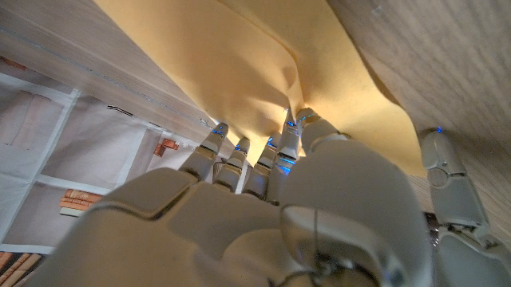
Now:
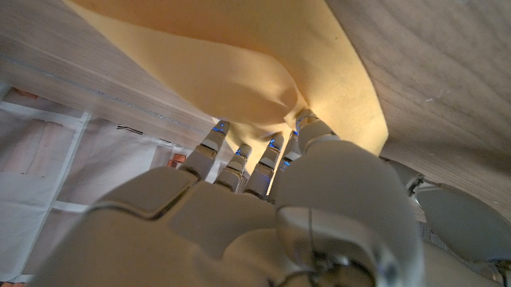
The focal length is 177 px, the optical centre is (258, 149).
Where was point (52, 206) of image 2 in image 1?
[36, 180]
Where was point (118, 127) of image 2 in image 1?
[108, 106]
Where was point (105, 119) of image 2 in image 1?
[95, 97]
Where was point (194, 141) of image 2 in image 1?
[183, 127]
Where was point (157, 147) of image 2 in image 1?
[147, 130]
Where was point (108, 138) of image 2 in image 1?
[97, 117]
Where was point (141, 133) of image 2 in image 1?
[131, 115]
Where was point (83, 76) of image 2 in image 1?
[71, 51]
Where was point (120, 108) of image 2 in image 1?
[109, 86]
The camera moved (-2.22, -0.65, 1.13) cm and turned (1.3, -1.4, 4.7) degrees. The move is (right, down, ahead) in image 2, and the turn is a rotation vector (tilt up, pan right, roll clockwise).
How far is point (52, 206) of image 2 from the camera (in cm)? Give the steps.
In image 1: (36, 180)
Lens distortion: small
With the camera's turn undone = (36, 180) rotated by (-1.3, 1.4, -4.7) degrees = (49, 201)
Shift in y = 201 − 206 = -5 px, too small to triangulate
Estimated depth ≈ 44.9 cm
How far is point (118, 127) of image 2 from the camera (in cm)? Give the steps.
In image 1: (108, 106)
Lens distortion: small
With the camera's turn undone = (108, 106) rotated by (-1.3, 1.4, -4.7) degrees = (113, 123)
Shift in x = 113 − 118 = -5 px, too small to triangulate
Estimated depth ≈ 46.4 cm
